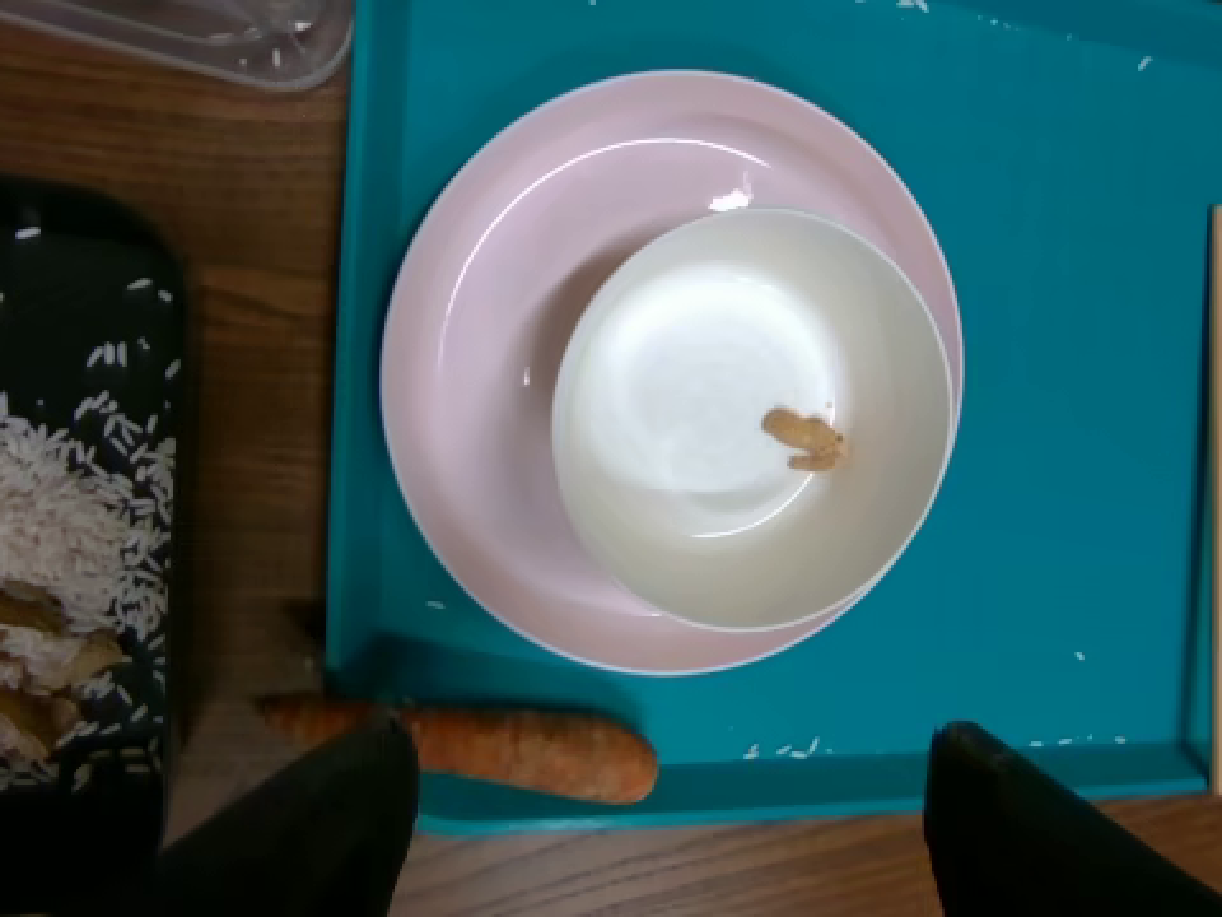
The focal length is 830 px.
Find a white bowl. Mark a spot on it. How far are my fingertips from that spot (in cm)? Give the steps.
Where the fingertips would meet: at (665, 753), depth: about 9.5 cm
White bowl: at (759, 317), depth: about 27.1 cm
Forward = object depth - fingertip depth = 27.1 - 9.5 = 17.6 cm
Right of the fingertips: about 2.9 cm
Down from the fingertips: about -8.1 cm
Straight-line distance = sqrt(forward^2 + right^2 + down^2) = sqrt(17.6^2 + 2.9^2 + (-8.1)^2) = 19.6 cm
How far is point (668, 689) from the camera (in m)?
0.293
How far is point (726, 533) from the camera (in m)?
0.281
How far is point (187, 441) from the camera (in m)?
0.243
